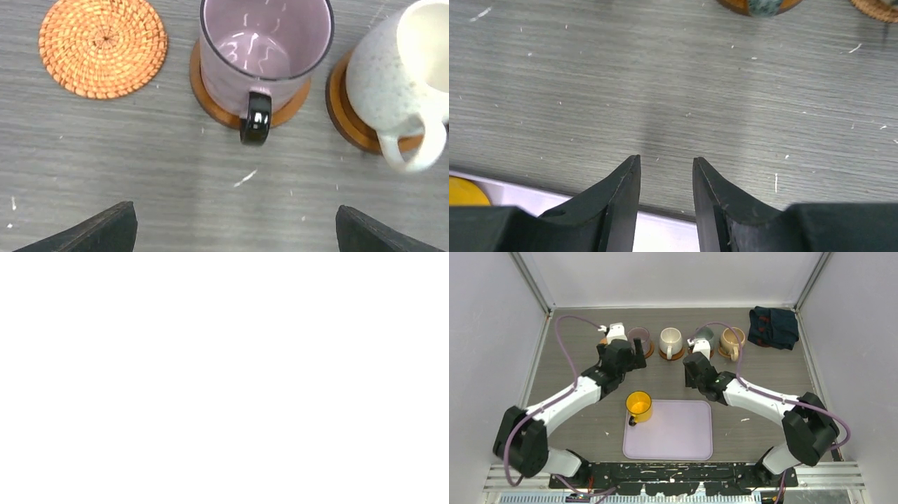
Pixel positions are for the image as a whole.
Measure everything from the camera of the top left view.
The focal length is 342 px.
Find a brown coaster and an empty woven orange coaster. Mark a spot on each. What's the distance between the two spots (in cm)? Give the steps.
Brown coaster: at (215, 105), depth ≈ 29.0 cm
Empty woven orange coaster: at (104, 40), depth ≈ 29.4 cm
Gap in the image plane ≈ 11.3 cm
Depth gap = 29.4 - 29.0 = 0.4 cm
Distance = √(gap in the image plane² + depth gap²) = √(11.3² + 0.4²) = 11.3 cm
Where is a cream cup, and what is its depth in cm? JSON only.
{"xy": [427, 62], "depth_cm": 27.3}
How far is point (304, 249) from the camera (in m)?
0.292
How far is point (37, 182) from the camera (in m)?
0.272
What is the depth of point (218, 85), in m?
0.248
